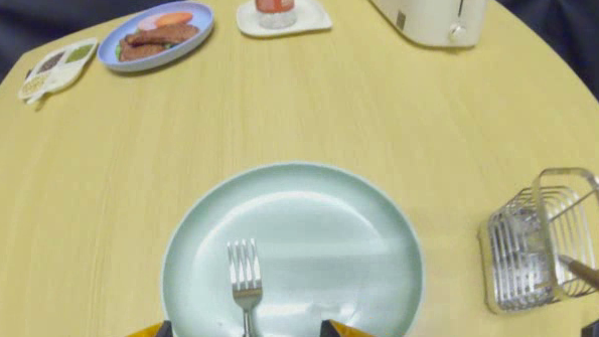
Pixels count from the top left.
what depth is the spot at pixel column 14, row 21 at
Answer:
Around 49.2 centimetres.
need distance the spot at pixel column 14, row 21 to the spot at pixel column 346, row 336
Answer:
~97.9 centimetres
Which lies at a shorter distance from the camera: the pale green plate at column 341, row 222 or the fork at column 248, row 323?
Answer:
The nearer one is the fork.
